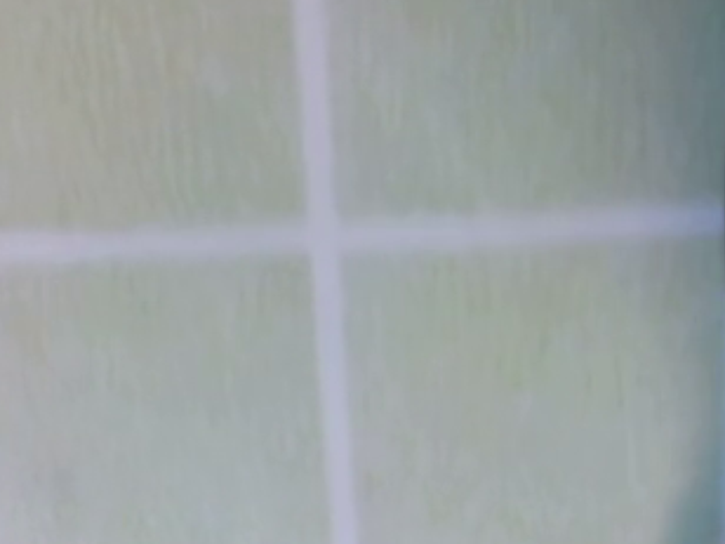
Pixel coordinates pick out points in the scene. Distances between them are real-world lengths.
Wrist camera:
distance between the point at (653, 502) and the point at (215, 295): 0.05 m.
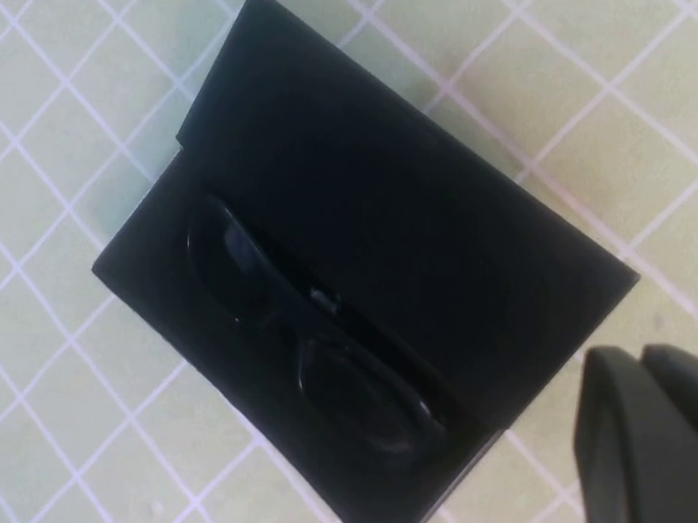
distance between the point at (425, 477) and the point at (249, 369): 0.08 m.
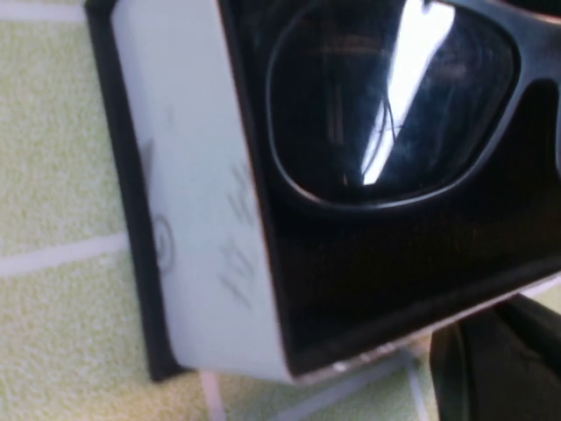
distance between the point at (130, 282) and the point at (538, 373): 0.07 m.
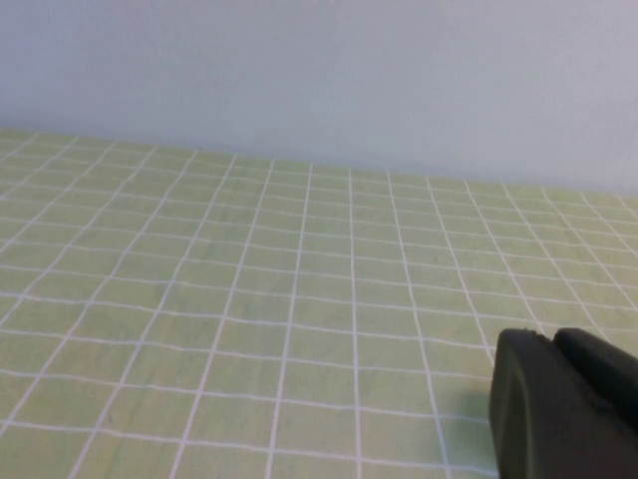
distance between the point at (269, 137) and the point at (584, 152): 0.39 m.
